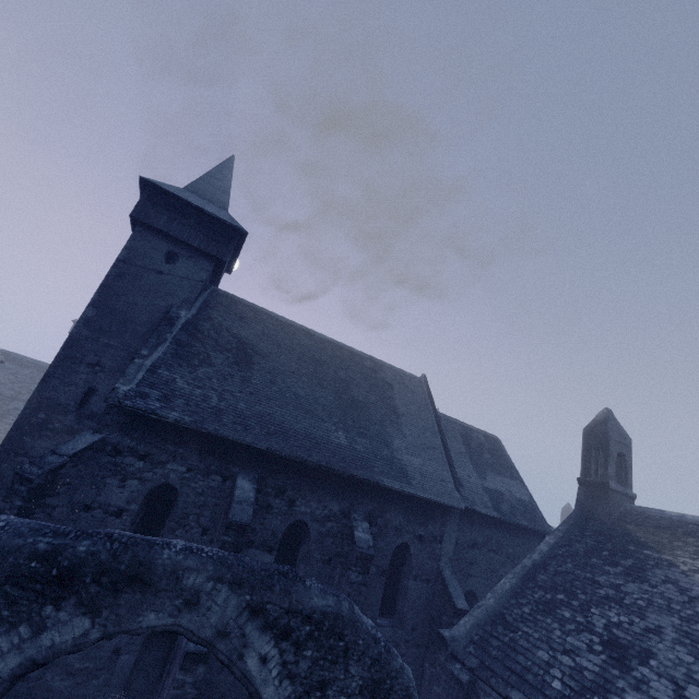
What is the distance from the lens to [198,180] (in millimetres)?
16141

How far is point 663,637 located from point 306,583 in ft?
32.0

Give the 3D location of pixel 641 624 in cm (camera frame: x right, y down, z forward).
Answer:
(816, 767, 976)

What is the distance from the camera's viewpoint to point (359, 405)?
51.2ft

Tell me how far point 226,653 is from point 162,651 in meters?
4.83

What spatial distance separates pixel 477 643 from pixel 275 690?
779cm

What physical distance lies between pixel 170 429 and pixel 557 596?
44.8 feet

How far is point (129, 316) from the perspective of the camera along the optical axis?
12.9 metres

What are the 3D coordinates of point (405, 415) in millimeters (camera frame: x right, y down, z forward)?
(2721, 3196, 16906)

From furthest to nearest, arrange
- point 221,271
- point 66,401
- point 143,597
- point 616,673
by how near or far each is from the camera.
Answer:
1. point 221,271
2. point 66,401
3. point 616,673
4. point 143,597

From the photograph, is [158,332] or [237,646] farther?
[158,332]

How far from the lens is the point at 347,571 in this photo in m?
11.3

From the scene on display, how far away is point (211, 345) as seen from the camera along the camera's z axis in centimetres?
1341

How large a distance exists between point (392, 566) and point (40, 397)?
44.2 feet

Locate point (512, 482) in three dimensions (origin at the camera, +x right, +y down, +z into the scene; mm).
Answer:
(8636, 7018, 18484)

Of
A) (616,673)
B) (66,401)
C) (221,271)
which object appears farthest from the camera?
(221,271)

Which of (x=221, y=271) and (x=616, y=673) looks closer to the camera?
(x=616, y=673)

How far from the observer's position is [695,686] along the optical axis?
26.4ft

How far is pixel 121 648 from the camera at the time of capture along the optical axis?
9.08 meters

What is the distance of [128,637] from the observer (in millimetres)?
9180

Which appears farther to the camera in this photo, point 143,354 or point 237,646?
point 143,354

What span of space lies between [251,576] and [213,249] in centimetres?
1223

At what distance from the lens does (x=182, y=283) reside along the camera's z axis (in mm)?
13977
